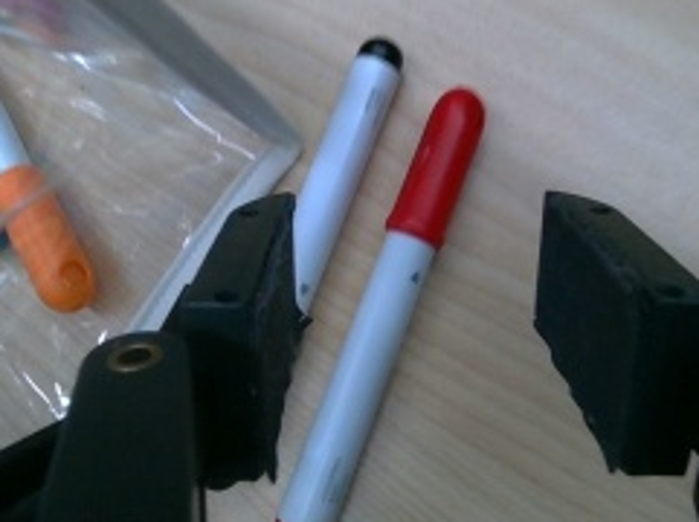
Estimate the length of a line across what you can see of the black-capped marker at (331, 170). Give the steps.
Real size ~ 1.4 cm
Edges: (312, 162), (358, 181)
Size in pixels = sqrt((358 - 312)**2 + (181 - 162)**2) = 50 px
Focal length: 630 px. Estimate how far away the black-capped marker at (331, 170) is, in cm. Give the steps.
Depth = focal length * real size / size in pixels = 630 * 1.4 / 50 = 17.6 cm
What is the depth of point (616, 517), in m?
0.165
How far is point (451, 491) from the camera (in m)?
0.171
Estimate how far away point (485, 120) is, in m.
0.191
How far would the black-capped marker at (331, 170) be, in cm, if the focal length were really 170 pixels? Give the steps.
Depth = focal length * real size / size in pixels = 170 * 1.4 / 50 = 4.8 cm
